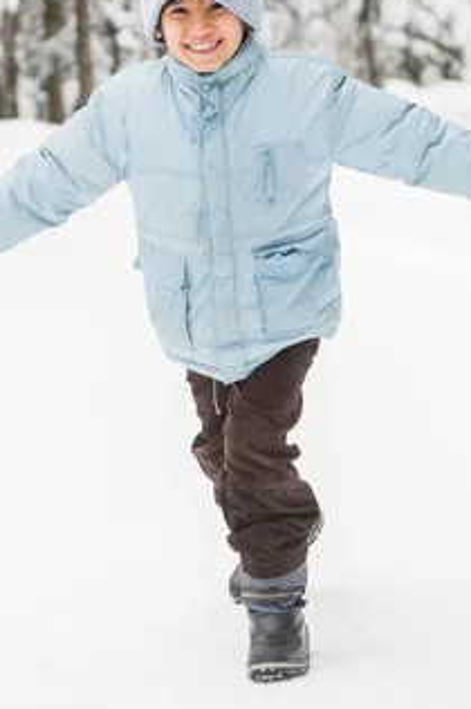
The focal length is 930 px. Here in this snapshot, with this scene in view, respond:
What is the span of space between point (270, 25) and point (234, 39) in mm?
17238

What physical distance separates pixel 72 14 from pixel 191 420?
14219mm

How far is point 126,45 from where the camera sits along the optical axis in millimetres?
16800

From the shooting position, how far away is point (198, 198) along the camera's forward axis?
8.06 ft

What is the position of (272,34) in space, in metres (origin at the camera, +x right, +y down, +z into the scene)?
(0.76, -6.55, 18.65)

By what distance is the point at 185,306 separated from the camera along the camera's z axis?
256cm

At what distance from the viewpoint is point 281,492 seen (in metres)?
2.57

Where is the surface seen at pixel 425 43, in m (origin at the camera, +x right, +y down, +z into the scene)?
(3.63, -5.94, 17.43)

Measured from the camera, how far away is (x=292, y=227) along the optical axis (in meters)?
2.52

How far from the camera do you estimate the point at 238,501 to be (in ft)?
8.57

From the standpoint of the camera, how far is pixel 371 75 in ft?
58.0

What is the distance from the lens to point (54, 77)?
1548 cm

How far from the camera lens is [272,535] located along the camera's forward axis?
2.56 m

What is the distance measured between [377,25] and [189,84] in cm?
1630

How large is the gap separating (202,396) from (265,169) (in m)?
0.78

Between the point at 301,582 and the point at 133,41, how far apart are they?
1570 cm

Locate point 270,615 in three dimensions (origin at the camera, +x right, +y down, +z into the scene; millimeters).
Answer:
(92, 694, 2512)
